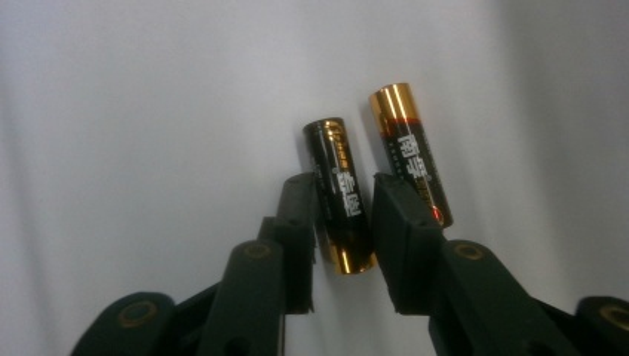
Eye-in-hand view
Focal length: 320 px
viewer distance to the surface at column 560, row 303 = 11.6 centimetres
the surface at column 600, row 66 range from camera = 12.2 centimetres
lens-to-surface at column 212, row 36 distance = 11.3 centimetres
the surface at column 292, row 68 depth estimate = 11.4 centimetres
